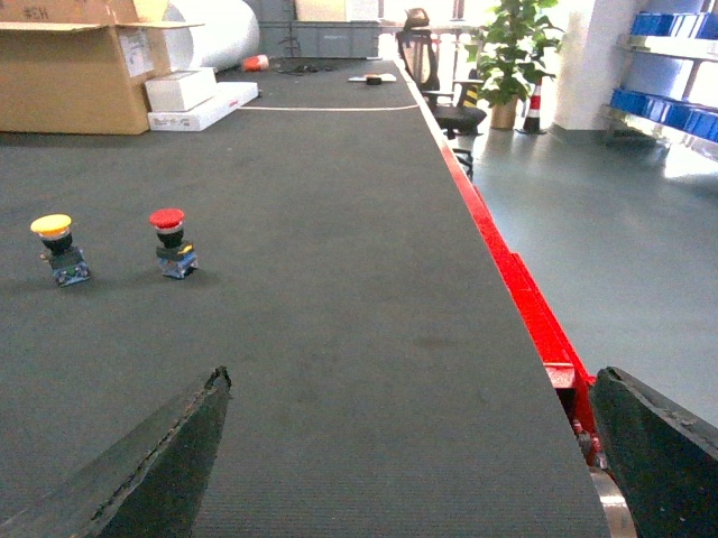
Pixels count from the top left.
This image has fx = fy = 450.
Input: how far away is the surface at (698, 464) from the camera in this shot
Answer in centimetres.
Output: 7.3 cm
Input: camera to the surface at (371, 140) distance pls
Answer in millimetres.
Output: 1131 mm
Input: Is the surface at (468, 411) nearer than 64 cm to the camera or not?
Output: yes
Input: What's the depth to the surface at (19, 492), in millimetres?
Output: 314 mm
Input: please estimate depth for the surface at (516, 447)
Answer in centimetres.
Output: 34.7 cm
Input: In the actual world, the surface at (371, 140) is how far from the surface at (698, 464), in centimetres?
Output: 112.4 cm
